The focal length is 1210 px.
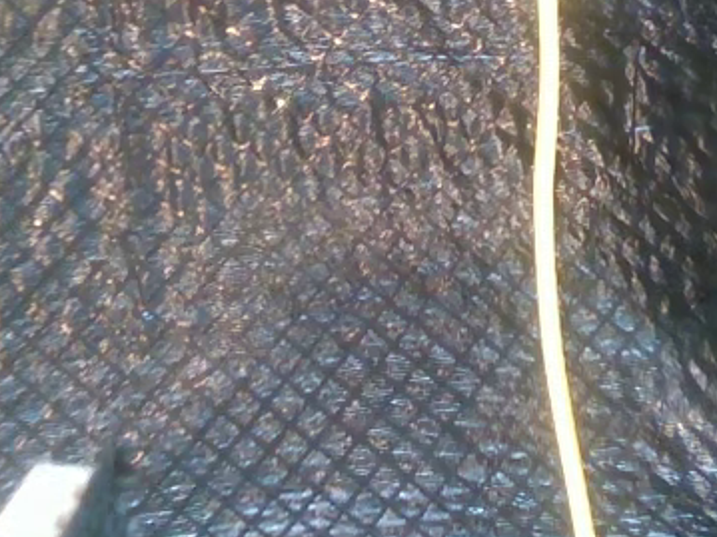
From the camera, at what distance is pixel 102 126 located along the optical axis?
1.211 ft

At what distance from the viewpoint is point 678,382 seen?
35.7cm

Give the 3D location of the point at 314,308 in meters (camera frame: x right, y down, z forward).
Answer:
(-0.013, 0.012, 0.361)

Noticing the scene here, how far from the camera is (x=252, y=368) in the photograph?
35.8 cm

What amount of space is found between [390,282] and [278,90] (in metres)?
0.068

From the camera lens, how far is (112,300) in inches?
14.22

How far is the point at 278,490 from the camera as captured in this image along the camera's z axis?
35.2 centimetres

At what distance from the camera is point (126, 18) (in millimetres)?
374

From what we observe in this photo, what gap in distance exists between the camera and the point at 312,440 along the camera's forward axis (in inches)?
13.98

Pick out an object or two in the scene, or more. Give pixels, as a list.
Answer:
- cable (550, 318)

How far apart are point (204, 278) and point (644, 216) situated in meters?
0.133

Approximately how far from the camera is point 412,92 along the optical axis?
371 millimetres

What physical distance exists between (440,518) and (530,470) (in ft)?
0.095

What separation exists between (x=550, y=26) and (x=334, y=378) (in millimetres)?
125

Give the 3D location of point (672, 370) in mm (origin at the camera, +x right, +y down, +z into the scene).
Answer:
(93, 30, 357)
